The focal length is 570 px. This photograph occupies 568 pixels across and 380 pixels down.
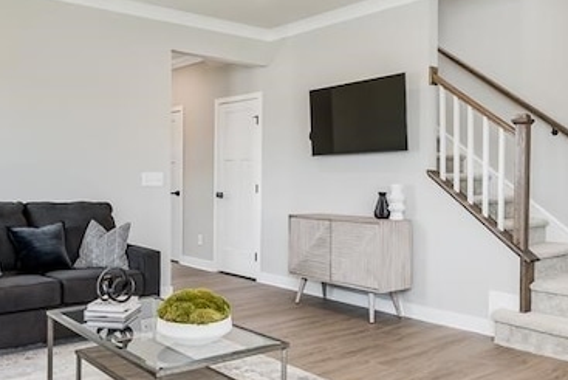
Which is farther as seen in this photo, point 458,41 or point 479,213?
point 458,41

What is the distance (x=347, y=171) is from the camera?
5444 mm

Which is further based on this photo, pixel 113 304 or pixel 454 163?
pixel 454 163

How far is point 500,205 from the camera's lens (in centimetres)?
427

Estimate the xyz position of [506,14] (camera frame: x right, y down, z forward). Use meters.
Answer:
(1.97, -1.56, 5.27)

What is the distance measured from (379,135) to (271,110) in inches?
61.5

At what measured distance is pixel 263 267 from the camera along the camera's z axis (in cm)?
627

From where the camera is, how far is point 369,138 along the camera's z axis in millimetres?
5084

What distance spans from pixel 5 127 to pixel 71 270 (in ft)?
4.35

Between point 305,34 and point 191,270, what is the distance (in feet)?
10.3

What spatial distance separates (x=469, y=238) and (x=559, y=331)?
37.3 inches

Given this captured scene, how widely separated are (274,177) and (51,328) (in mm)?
3533

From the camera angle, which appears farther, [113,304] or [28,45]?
[28,45]

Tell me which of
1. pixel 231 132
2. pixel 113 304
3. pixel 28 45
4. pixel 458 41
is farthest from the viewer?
pixel 231 132

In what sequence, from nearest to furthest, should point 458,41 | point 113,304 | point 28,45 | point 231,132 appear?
1. point 113,304
2. point 28,45
3. point 458,41
4. point 231,132

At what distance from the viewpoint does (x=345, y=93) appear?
5.26 m

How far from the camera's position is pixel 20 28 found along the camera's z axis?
14.5 feet

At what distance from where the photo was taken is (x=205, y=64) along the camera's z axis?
7.06m

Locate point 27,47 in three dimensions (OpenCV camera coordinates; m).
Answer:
(-2.08, -1.15, 4.45)

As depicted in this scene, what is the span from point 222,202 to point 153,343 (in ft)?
14.6

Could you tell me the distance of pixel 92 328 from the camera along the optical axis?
105 inches

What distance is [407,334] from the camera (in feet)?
14.4

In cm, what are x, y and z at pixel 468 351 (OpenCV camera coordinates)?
(123, 108, 398)
